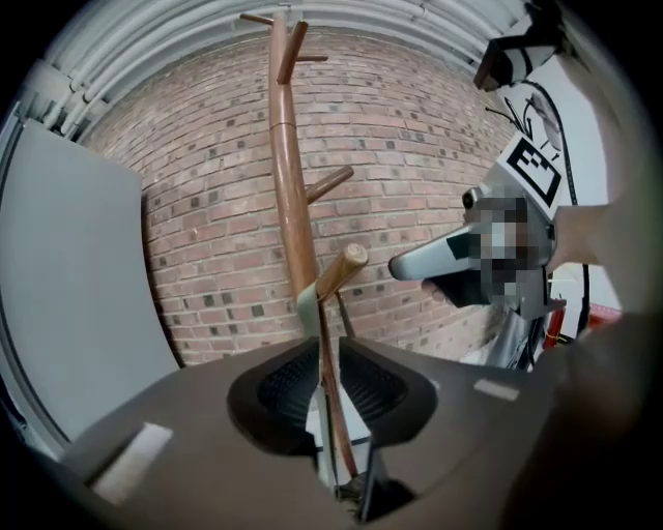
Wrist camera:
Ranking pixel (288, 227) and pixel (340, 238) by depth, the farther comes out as pixel (340, 238).
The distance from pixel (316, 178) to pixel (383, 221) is 10.4 in.
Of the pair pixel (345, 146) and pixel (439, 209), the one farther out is pixel (439, 209).
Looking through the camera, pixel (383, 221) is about 20.0 in away.
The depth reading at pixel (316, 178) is 18.3 in.
